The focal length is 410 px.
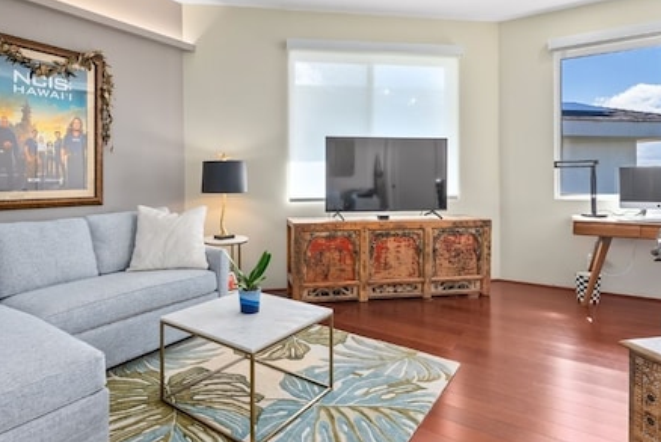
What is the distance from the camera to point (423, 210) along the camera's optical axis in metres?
4.11

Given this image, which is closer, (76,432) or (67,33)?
(76,432)

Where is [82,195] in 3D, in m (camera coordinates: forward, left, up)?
(2.94, 1.91, 0.20)

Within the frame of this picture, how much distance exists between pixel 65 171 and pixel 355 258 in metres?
2.46

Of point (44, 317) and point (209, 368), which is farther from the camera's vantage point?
point (209, 368)

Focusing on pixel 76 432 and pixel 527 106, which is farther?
pixel 527 106

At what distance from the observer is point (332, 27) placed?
4.03 m

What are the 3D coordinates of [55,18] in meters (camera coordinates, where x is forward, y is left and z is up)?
(2.67, 2.00, 1.46)

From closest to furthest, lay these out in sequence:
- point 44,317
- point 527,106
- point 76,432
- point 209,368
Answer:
point 76,432
point 44,317
point 209,368
point 527,106

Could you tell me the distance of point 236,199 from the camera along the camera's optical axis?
12.7 ft

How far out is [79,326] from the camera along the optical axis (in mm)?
2086

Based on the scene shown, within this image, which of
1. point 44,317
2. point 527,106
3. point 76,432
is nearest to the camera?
point 76,432

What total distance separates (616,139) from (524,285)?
5.45 ft

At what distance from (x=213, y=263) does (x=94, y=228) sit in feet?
2.90

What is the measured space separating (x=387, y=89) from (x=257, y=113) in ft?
4.46

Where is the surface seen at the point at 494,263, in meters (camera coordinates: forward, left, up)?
(4.74, -1.73, -0.43)

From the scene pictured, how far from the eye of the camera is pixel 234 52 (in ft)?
12.4

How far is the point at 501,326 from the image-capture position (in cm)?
331

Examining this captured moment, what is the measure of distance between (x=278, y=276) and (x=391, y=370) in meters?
1.80

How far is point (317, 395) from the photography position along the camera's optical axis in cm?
214

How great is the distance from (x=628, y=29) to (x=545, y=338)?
2951 mm

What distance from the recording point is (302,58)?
3955 mm

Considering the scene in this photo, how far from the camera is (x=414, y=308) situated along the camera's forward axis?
369 cm
